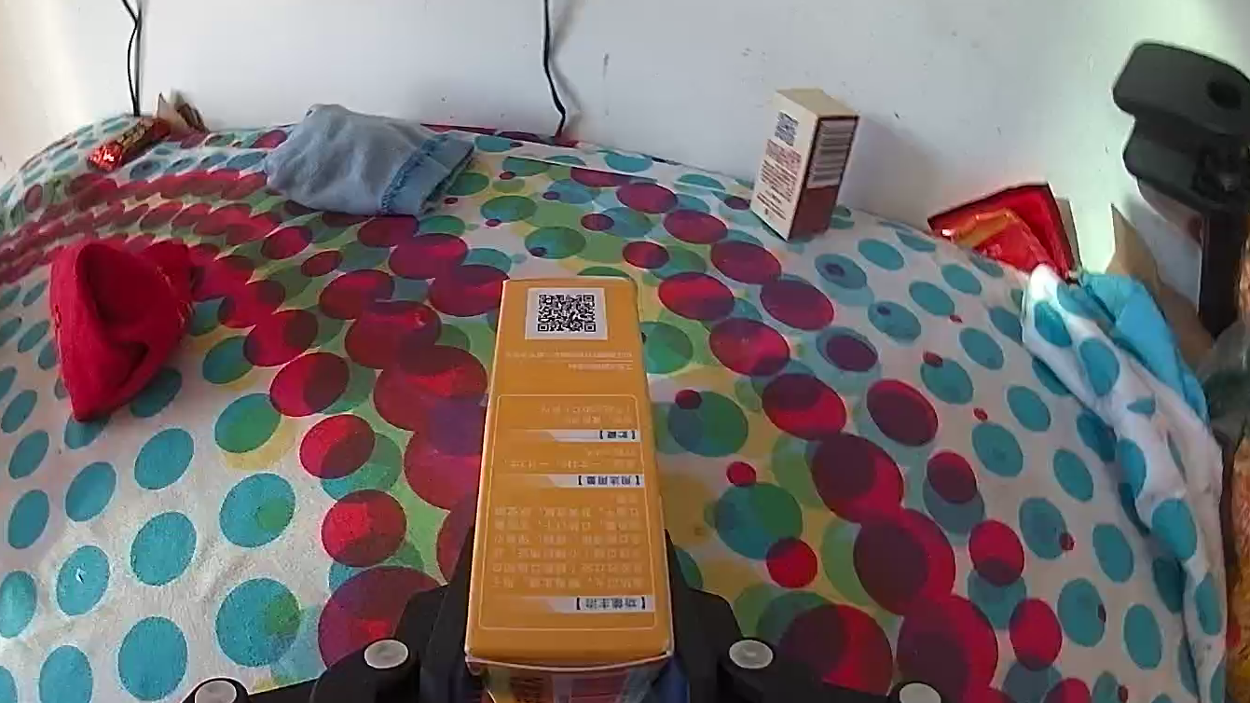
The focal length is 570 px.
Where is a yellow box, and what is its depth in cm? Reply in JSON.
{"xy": [567, 623], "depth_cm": 7.5}
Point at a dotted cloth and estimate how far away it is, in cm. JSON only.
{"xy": [898, 501], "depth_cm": 14.7}
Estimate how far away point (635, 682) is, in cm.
8.0
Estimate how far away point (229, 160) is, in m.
0.294
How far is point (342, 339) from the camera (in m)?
0.189
